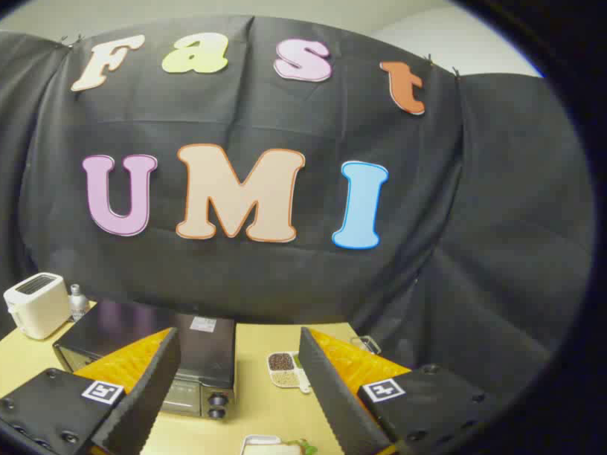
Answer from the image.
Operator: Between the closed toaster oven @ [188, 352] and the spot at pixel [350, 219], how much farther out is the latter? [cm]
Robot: about 41.8 cm
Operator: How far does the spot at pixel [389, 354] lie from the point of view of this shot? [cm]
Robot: about 96.1 cm
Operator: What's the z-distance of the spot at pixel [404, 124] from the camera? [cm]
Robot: about 75.9 cm
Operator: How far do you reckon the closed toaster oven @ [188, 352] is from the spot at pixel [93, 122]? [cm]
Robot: about 87.0 cm
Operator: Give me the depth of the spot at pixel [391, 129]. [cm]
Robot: about 75.0 cm
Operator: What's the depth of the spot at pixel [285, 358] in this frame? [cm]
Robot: about 58.3 cm
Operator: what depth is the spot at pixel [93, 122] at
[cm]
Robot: about 52.1 cm
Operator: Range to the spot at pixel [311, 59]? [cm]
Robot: about 63.5 cm
